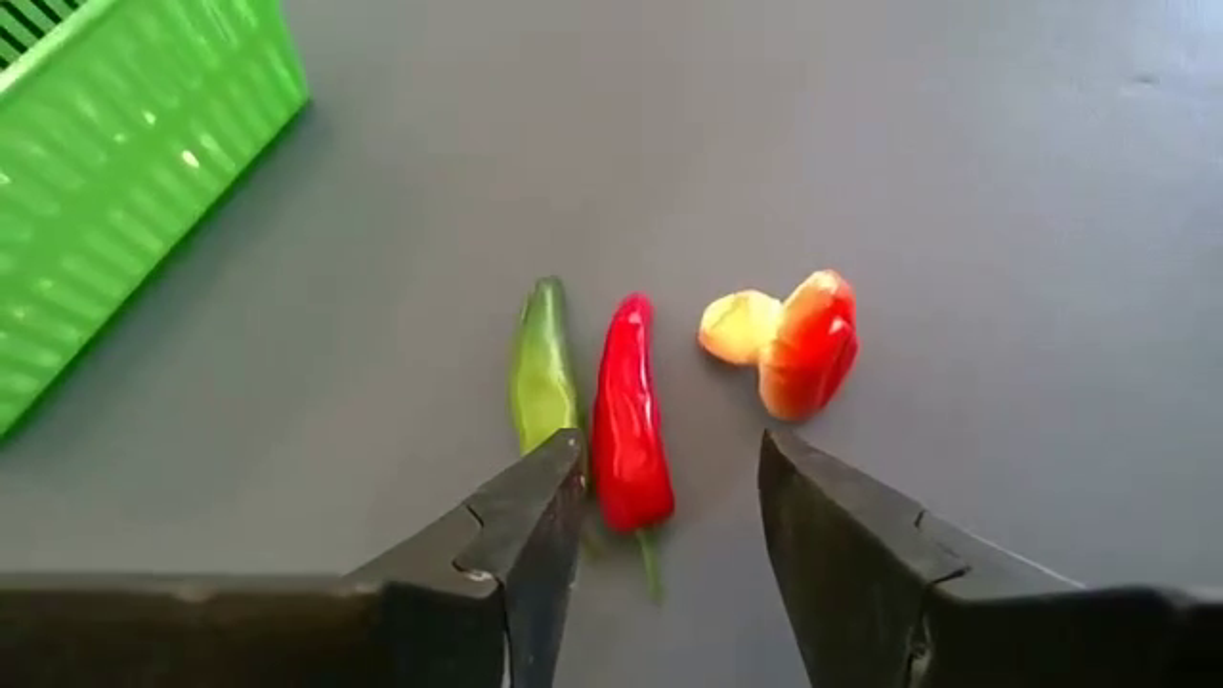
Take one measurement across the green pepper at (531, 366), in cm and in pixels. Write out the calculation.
Real span: about 1.3 cm
Edges: (509, 370), (568, 361)
Apparent span = sqrt((568 - 509)^2 + (370 - 361)^2) = 60 px
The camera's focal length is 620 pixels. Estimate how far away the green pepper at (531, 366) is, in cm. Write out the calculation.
Depth = focal length * real span / apparent span = 620 * 1.3 / 60 = 13.4 cm
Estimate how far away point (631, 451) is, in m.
0.117
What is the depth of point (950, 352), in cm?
13.4
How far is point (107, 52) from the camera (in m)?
0.123
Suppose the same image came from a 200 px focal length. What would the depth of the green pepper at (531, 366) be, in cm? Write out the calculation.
Depth = focal length * real span / apparent span = 200 * 1.3 / 60 = 4.3 cm
